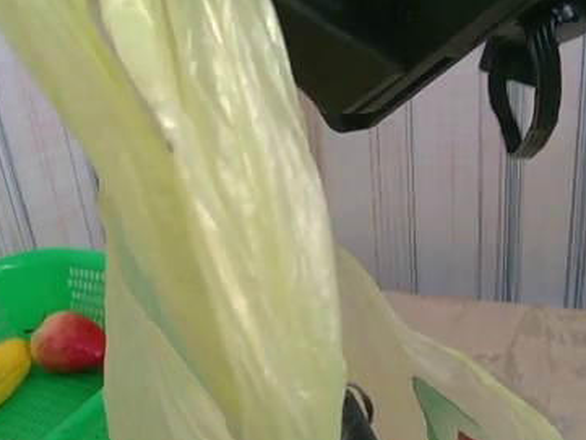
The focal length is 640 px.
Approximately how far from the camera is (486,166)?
67.3 cm

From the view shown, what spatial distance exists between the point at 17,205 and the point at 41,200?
1.39 inches

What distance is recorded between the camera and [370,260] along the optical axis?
76.6cm

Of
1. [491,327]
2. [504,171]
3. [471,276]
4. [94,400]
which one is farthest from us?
[471,276]

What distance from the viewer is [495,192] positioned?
2.228 feet

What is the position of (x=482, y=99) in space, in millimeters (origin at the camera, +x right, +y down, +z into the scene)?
(197, -124, 646)

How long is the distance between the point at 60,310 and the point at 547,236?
0.516 meters

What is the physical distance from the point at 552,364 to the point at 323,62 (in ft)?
1.658

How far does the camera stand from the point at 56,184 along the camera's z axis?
0.742 meters

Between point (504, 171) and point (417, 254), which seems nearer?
point (504, 171)

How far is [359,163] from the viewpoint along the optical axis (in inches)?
28.50

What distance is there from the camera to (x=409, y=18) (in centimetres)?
12.6

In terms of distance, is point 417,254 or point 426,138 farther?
point 417,254

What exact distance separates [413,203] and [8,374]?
1.458ft

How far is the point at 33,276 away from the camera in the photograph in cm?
64.0

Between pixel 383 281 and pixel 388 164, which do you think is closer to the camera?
pixel 388 164

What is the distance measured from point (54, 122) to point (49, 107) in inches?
0.69

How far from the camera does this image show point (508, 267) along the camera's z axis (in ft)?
2.316

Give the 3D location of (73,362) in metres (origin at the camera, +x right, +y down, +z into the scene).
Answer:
(-0.201, 0.131, 0.589)

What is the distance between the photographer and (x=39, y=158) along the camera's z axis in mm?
719

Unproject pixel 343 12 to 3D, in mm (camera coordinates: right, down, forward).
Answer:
(10, -41, 125)

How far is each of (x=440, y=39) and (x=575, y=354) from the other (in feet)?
1.698

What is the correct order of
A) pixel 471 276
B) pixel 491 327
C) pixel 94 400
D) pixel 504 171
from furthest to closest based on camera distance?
pixel 471 276 > pixel 504 171 > pixel 491 327 > pixel 94 400
